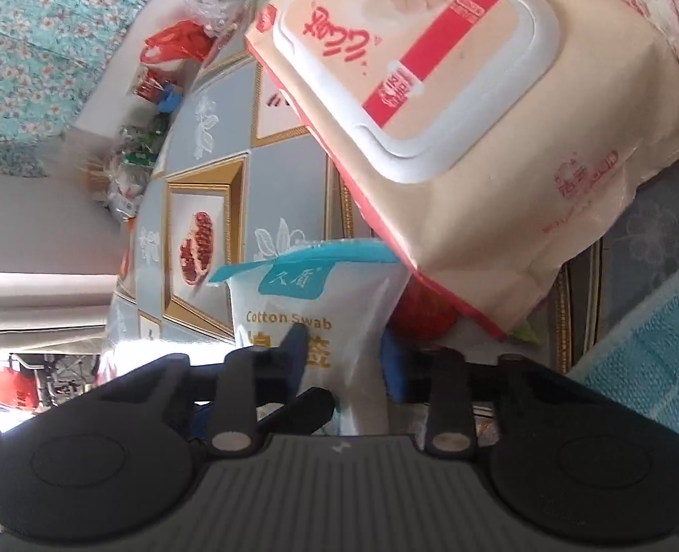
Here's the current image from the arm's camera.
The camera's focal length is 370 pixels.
### how far away is pixel column 85, row 359 from the camera in this shot
Use cm.
approx. 185.5 cm

### Give me the depth of pixel column 375, row 315. Use cm.
approx. 11.2 cm

### If I'm looking through this camera, how far away is pixel column 119, row 24, in cm?
approx. 101.4 cm

### Pixel column 78, row 318 or pixel column 94, row 403, which one's closer?
pixel column 94, row 403

### How much distance lies between pixel column 375, row 315 and pixel column 85, row 359, point to point, in cm?
approx. 239.4 cm

### how far is it pixel column 119, row 24 to pixel column 148, row 385
Use cm.
approx. 159.5 cm

